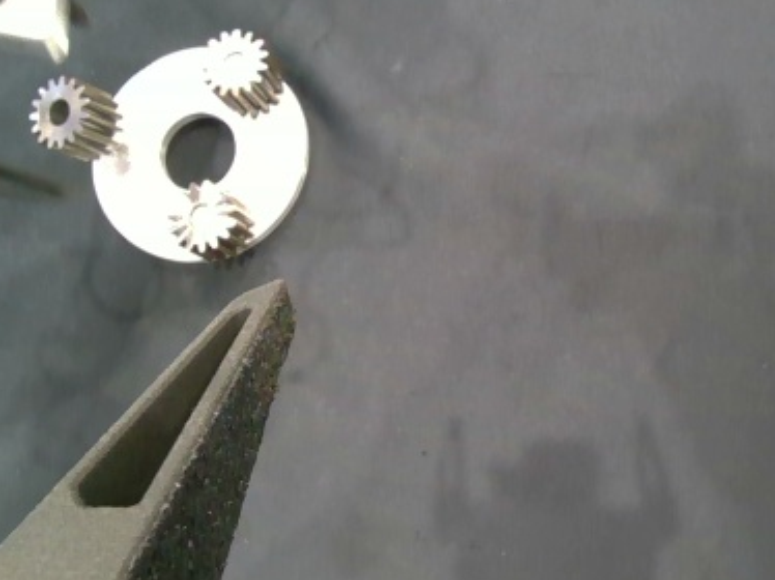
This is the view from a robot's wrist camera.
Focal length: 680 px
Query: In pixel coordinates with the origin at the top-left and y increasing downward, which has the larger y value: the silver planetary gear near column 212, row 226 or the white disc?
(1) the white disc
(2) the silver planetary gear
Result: (2)
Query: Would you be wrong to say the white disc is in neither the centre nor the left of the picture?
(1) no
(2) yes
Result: (2)
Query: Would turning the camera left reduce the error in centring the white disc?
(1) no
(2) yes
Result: (2)
